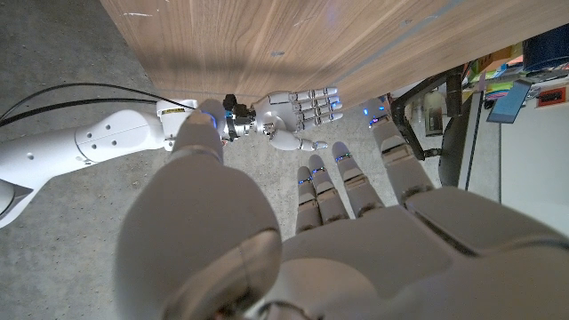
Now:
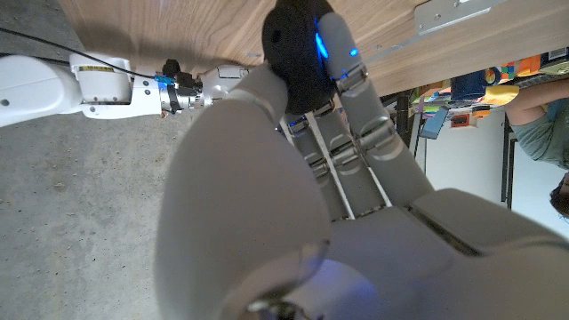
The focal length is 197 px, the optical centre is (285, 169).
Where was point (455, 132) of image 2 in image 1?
[544, 112]
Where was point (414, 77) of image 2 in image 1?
[466, 49]
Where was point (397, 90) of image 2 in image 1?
[446, 67]
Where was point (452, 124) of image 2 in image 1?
[540, 103]
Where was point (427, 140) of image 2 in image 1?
[501, 126]
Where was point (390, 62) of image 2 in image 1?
[427, 37]
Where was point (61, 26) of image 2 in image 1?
[133, 56]
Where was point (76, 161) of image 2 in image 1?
[146, 164]
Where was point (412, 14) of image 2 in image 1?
out of view
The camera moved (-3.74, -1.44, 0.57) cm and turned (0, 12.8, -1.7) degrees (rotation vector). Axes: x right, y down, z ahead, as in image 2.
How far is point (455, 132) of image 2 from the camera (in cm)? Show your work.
In image 1: (544, 112)
Lens distortion: small
Without the rotation = (544, 112) rotated by (0, -12.8, 1.7) degrees = (451, 130)
Disparity in x = 451 - 455 = -4 px, too small to triangulate
Depth ≈ 190.5 cm
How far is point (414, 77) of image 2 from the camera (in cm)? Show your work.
In image 1: (466, 49)
Lens distortion: small, but non-square pixels can throw off triangulation
Depth ≈ 50.0 cm
